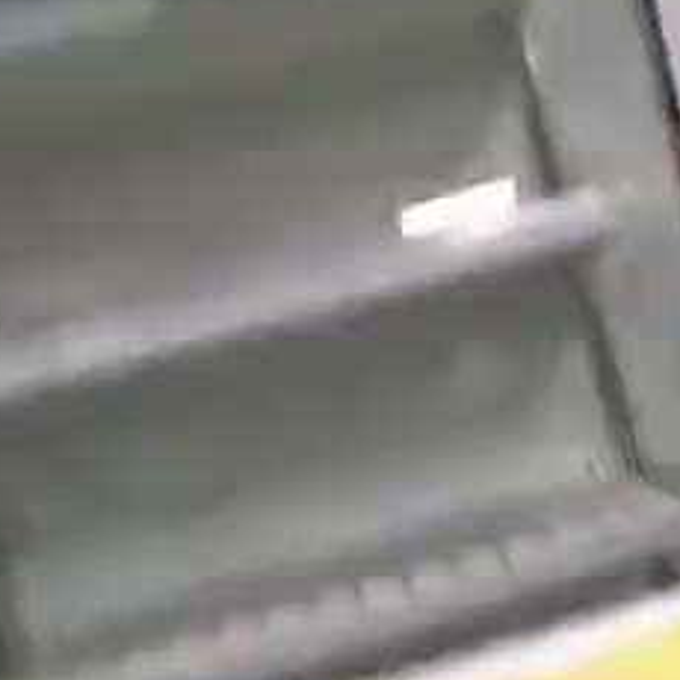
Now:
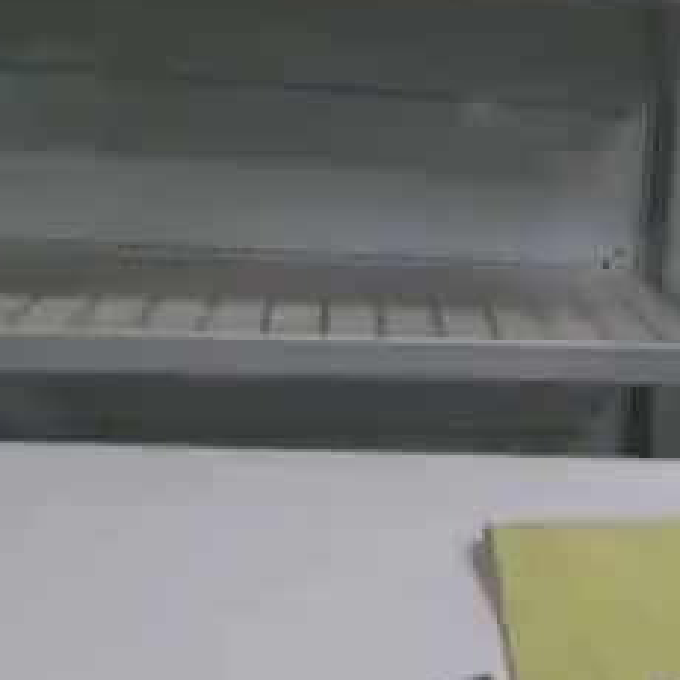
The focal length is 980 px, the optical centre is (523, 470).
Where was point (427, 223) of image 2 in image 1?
[427, 486]
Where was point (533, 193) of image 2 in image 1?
[508, 430]
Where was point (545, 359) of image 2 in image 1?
[549, 565]
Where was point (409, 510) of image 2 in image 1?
out of view
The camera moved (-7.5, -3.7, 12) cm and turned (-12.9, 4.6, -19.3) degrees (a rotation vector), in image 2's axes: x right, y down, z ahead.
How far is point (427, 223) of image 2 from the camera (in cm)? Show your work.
Same point in image 1: (427, 486)
Lens distortion: small
Without the rotation = (427, 486) rotated by (12.9, -4.6, 19.3) degrees = (382, 218)
Disparity in x = 382 - 427 = -45 px
Pixels from centre = 382 - 523 = -141 px
Depth = (focal length * move right - pixels from centre * move ahead) / disparity = (980 * (-7.5) - (-141) * 12) / (-45) = (-7350 - (-1692)) / (-45) = -5658 / (-45) = 125.7 cm
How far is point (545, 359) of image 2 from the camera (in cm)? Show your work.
Same point in image 1: (549, 565)
Lens distortion: small
Without the rotation = (549, 565) rotated by (12.9, -4.6, 19.3) degrees = (475, 337)
Disparity in x = 475 - 545 = -70 px
Pixels from centre = 475 - 523 = -48 px
Depth = (focal length * move right - pixels from centre * move ahead) / disparity = (980 * (-7.5) - (-48) * 12) / (-70) = (-7350 - (-576)) / (-70) = -6774 / (-70) = 96.8 cm
